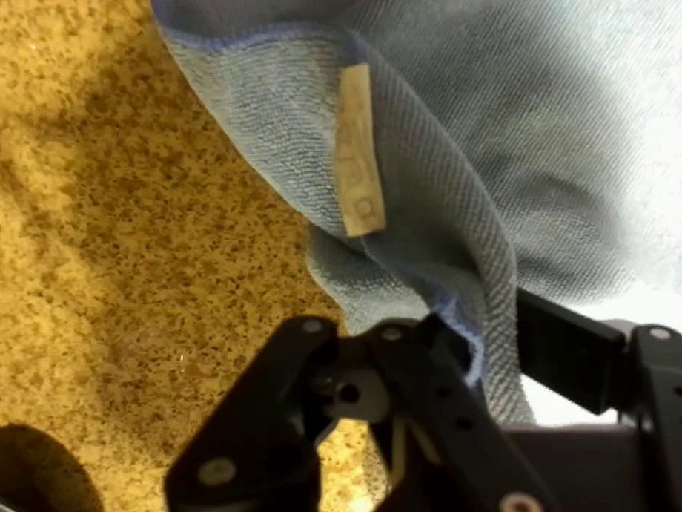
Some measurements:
Distance from camera: which is greater, pixel (210,148) or pixel (148,467)?
Options: pixel (210,148) | pixel (148,467)
Answer: pixel (148,467)
Pixel (390,197) is how far from the camera?
Options: 8.5 centimeters | 30.5 centimeters | 16.1 centimeters | 4.5 centimeters
Answer: 16.1 centimeters
Guess how far pixel (657,58) is from the lens.
Options: 21.3 centimeters | 10.9 centimeters
Answer: 21.3 centimeters
